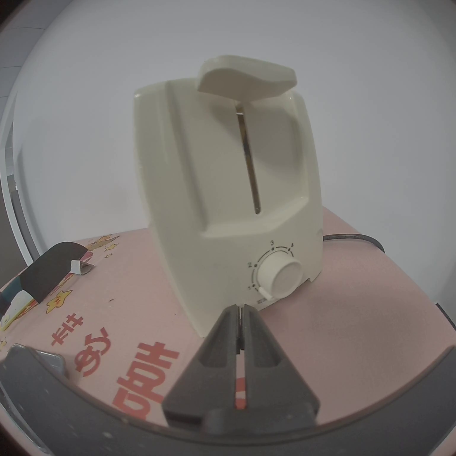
[INFO] camera-to-dial distance (inches): 3
